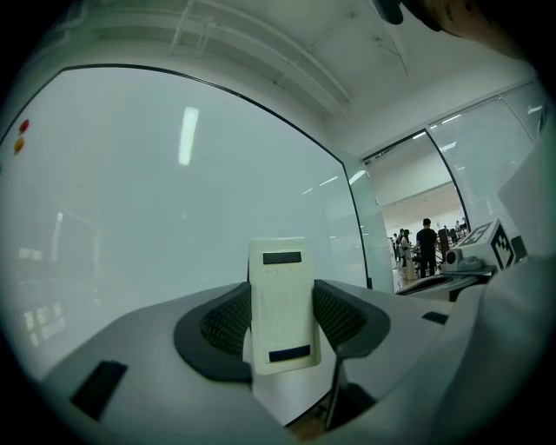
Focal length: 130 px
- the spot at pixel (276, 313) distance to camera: 3.4 in
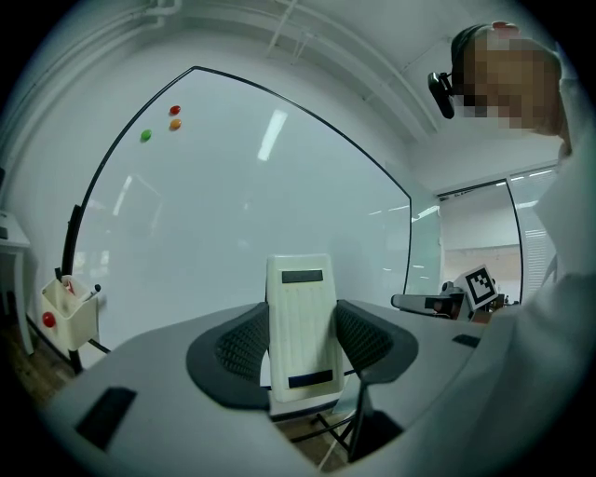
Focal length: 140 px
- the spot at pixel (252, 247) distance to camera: 12.0 in
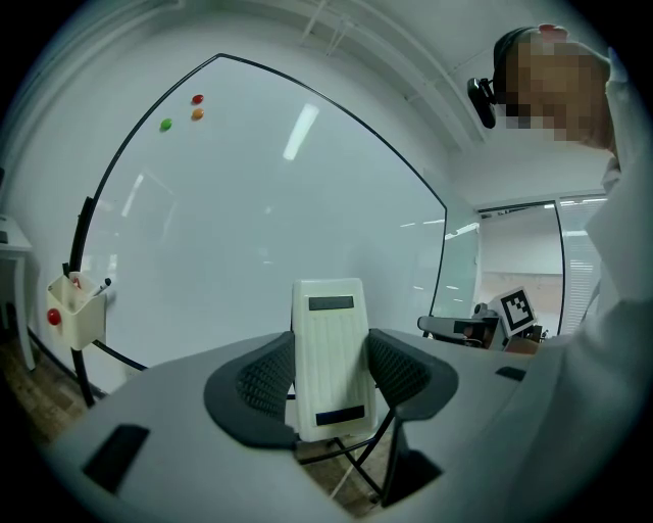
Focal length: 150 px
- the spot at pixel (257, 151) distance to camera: 11.6 in
